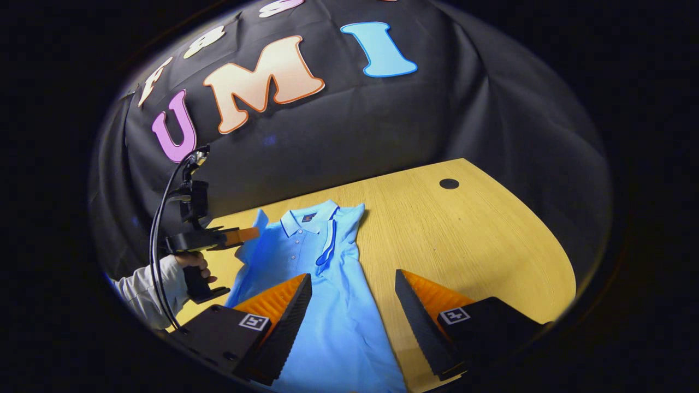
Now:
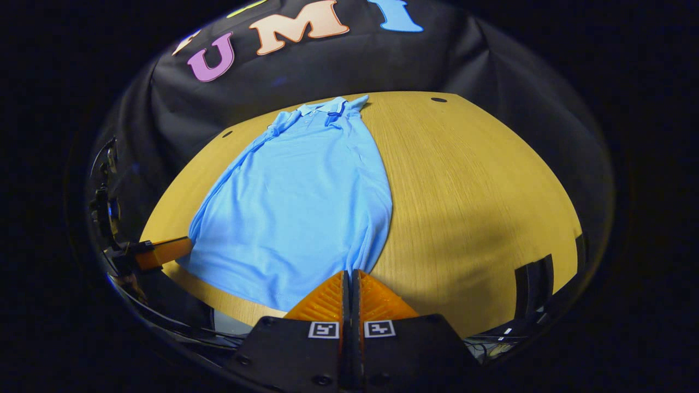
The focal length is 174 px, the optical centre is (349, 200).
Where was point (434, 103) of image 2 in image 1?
[445, 195]
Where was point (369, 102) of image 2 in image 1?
[366, 211]
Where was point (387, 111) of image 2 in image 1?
[390, 232]
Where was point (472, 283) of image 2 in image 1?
out of view
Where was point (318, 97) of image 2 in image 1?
[304, 191]
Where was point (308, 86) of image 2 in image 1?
[290, 179]
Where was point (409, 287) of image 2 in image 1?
out of view
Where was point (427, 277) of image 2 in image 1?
out of view
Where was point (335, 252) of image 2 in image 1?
out of view
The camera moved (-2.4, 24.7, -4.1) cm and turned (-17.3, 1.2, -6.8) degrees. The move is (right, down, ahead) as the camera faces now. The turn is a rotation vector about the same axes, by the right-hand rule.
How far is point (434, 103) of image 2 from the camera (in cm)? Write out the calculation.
Same point in image 1: (445, 195)
Lens distortion: too large to triangulate
Depth ≈ 41.6 cm
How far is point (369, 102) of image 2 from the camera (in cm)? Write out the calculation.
Same point in image 1: (366, 211)
Lens distortion: too large to triangulate
Depth ≈ 46.1 cm
